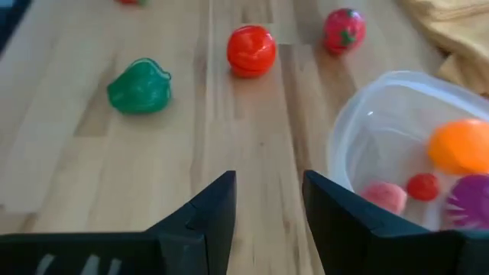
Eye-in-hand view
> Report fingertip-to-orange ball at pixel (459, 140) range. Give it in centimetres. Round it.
21
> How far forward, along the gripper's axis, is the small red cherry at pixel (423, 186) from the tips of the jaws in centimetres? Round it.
9
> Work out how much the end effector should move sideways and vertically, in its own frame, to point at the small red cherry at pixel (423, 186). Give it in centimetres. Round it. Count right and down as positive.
14, 6
